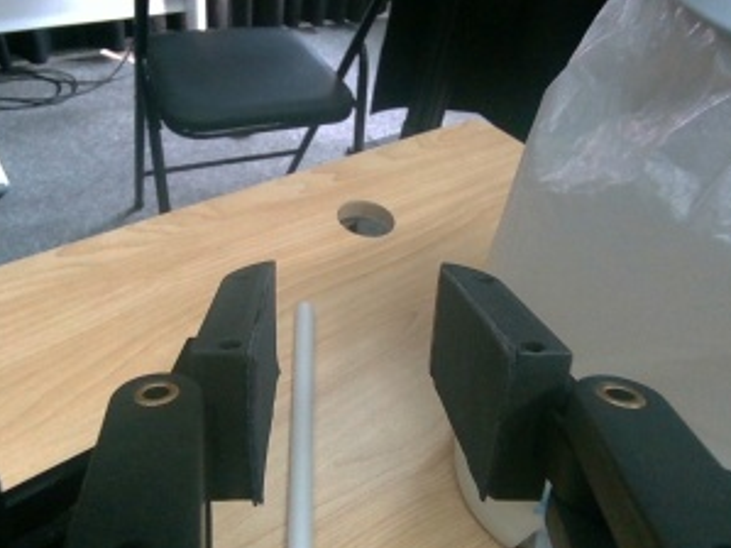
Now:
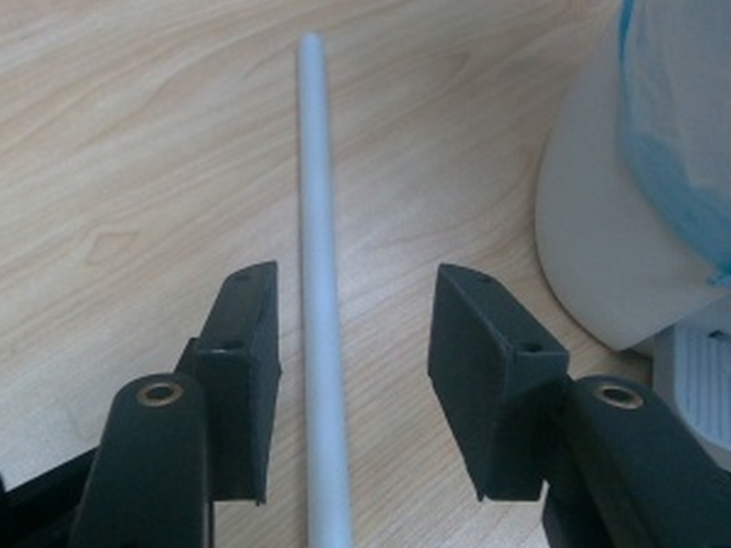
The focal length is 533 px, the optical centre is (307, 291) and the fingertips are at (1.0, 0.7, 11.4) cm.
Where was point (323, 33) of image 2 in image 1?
[314, 297]
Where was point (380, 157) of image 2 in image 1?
[349, 394]
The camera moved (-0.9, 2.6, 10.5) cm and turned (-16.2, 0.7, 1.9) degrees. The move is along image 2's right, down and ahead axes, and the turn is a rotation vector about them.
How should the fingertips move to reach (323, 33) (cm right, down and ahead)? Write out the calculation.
Match in image 1: (314, 297)
Lens distortion: small
Without the rotation = (314, 297) rotated by (16.2, -0.7, -1.9) degrees = (305, 143)
Disparity in y = 143 - 33 = 110 px
Pixels from centre = 143 - 291 = -148 px
Depth = (focal length · move down - pixels from centre · move ahead) / disparity = (533 · 2.6 - (-148) · 10.5) / 110 = (1385.8 - (-1554)) / 110 = 2939.8 / 110 = 26.7 cm
Right of the camera ≈ 0.8 cm
Down from the camera ≈ -13.1 cm
Offset = (right, down, depth) - fingertips = (0.8, -13.1, 26.7) - (1.0, 0.7, 11.4) = (-0.2, -13.8, 15.3) cm
Between the fingers? no
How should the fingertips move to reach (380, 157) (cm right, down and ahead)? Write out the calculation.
Match in image 1: (349, 394)
Lens distortion: small
Without the rotation = (349, 394) rotated by (16.2, -0.7, -1.9) degrees = (343, 241)
Disparity in y = 241 - 157 = 84 px
Pixels from centre = 241 - 291 = -50 px
Depth = (focal length · move down - pixels from centre · move ahead) / disparity = (533 · 2.6 - (-50) · 10.5) / 84 = (1385.8 - (-525)) / 84 = 1910.8 / 84 = 22.7 cm
Right of the camera = (x - centre x) · depth / focal length = (380 - 307) · 22.7 / 533 = 3.1 cm
Down from the camera = (y - centre y) · depth / focal length = (157 - 291) · 22.7 / 533 = -5.7 cm
Offset = (right, down, depth) - fingertips = (3.1, -5.7, 22.7) - (1.0, 0.7, 11.4) = (2.1, -6.4, 11.3) cm
Between the fingers? no
